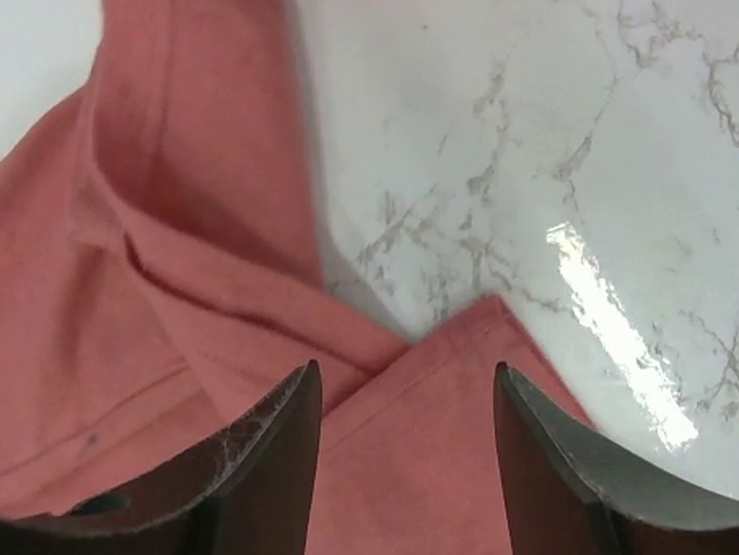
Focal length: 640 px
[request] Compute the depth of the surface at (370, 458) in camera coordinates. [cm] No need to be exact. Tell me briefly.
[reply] About 20 cm from the camera.
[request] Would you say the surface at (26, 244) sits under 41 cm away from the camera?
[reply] yes
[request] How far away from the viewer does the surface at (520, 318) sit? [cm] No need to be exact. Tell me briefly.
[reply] 20 cm.
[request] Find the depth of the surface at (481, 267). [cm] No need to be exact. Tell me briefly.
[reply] It's about 20 cm away.
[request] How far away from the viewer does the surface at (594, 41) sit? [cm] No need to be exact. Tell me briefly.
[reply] Maybe 19 cm.
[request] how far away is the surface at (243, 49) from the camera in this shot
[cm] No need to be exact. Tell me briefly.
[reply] 19 cm from the camera.
